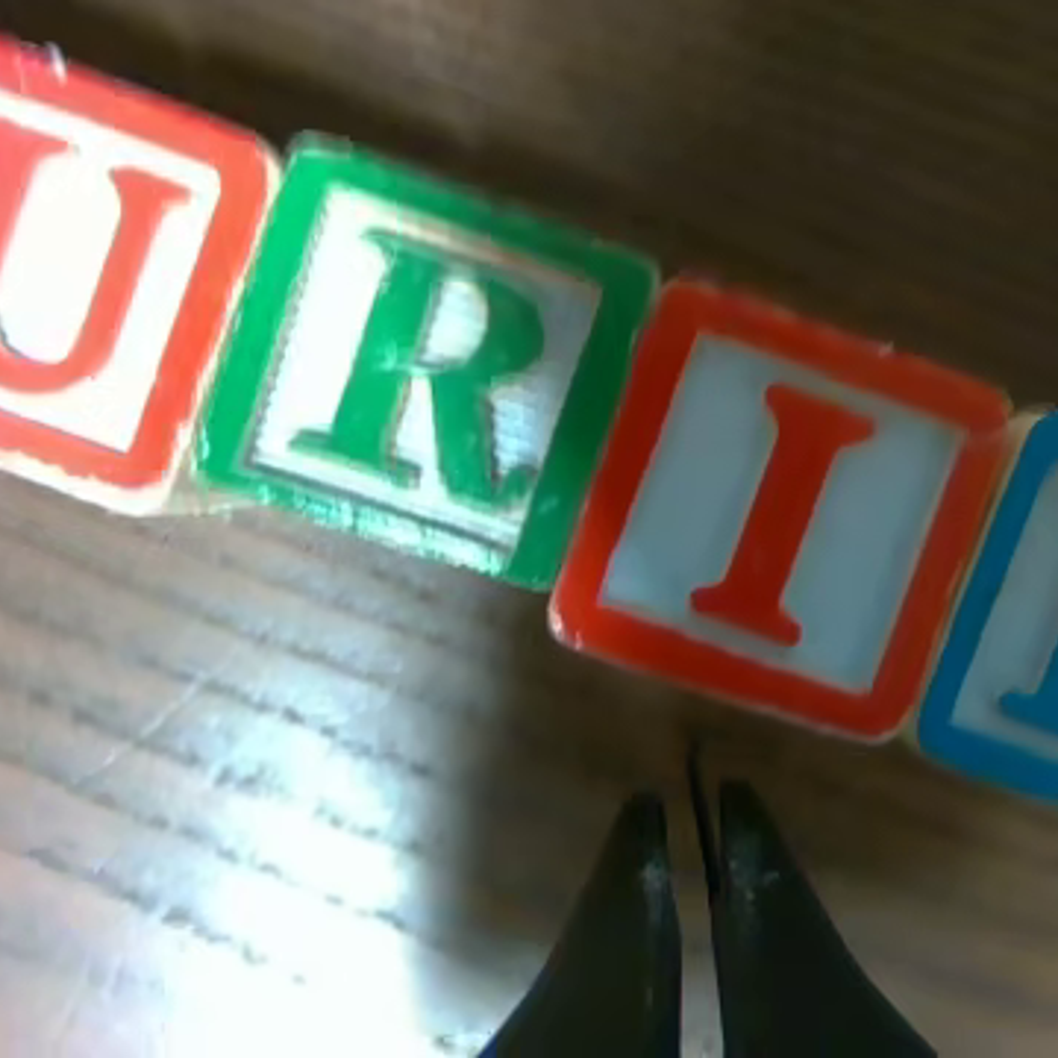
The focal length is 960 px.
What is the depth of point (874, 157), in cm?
10.4
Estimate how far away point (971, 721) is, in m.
0.077
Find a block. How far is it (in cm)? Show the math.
Location: (800, 459)
Edge pixels: (602, 453), (960, 579)
Size in the image = sqrt((960 - 602)^2 + (579 - 453)^2) = 380 px
Actual size: about 3.0 cm
Depth = focal length * actual size / size in the image = 960 * 3.0 / 380 = 7.6 cm
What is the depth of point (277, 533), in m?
0.103
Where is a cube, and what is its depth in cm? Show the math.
Location: (421, 377)
Edge pixels: (241, 304), (606, 427)
Size in the image = sqrt((606 - 241)^2 + (427 - 304)^2) = 385 px
Actual size: about 2.9 cm
Depth = focal length * actual size / size in the image = 960 * 2.9 / 385 = 7.2 cm
